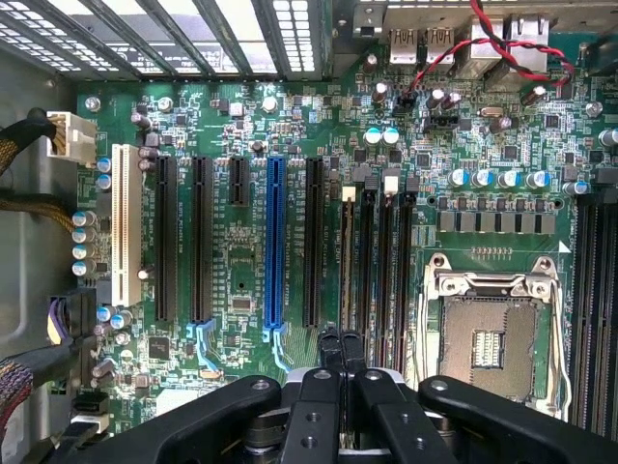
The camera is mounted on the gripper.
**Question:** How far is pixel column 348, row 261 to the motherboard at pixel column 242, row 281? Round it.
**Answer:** 0.06 meters

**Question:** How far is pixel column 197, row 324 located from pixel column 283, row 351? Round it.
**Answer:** 0.05 meters

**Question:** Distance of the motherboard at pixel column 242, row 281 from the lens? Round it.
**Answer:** 0.21 meters

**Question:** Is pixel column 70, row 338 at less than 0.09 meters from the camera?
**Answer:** no

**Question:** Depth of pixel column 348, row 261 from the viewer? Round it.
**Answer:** 0.20 meters

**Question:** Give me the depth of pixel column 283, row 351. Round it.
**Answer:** 0.21 meters

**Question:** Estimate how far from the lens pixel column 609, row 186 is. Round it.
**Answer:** 0.19 meters

